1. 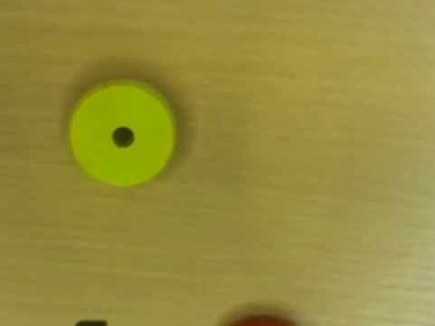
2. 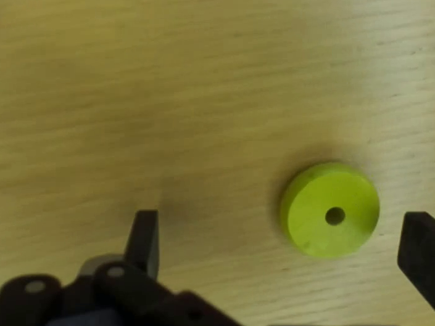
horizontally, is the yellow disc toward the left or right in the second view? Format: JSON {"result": "right"}
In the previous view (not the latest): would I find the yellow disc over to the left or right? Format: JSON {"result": "left"}
